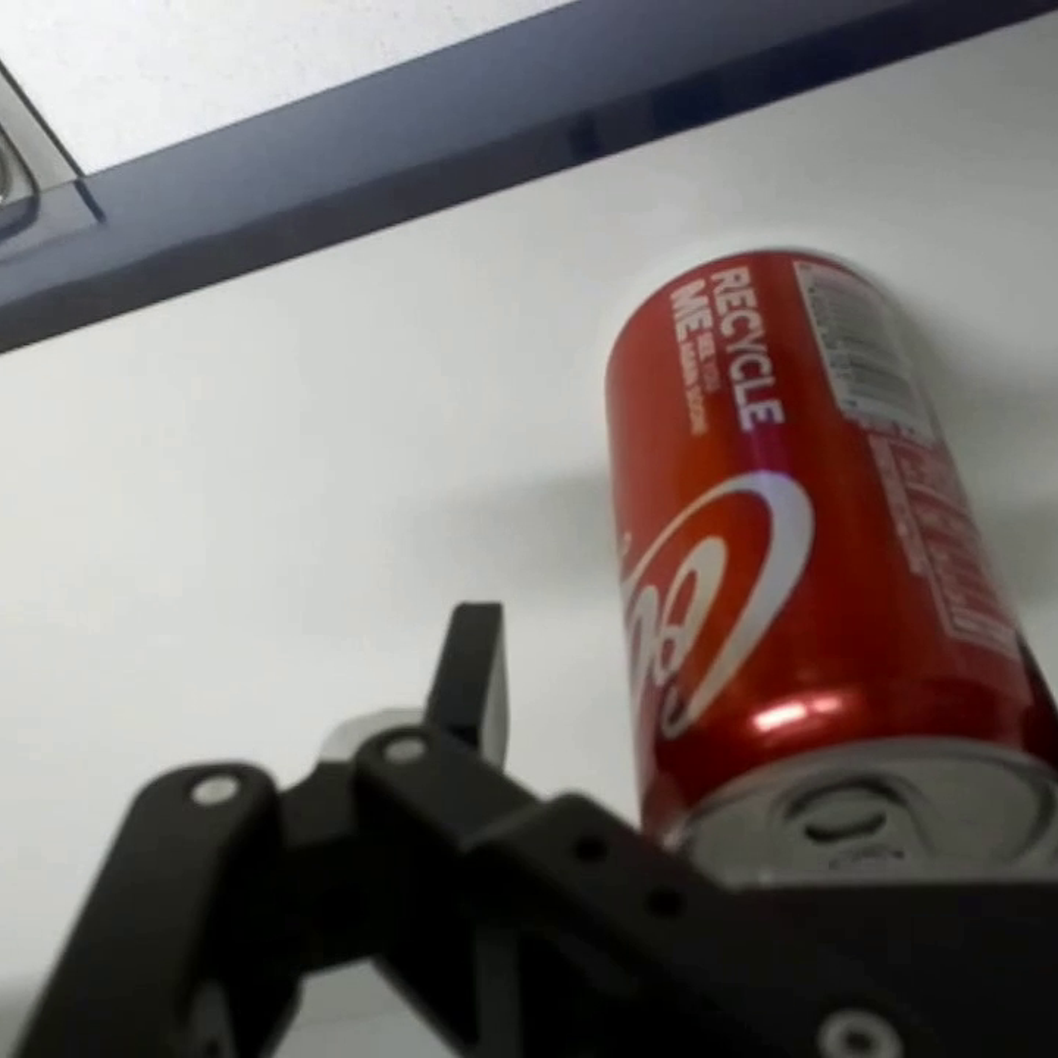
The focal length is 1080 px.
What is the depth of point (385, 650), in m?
0.265
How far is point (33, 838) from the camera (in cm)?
32.0
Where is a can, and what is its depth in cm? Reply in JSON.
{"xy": [853, 744], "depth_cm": 13.0}
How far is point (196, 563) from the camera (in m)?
0.242
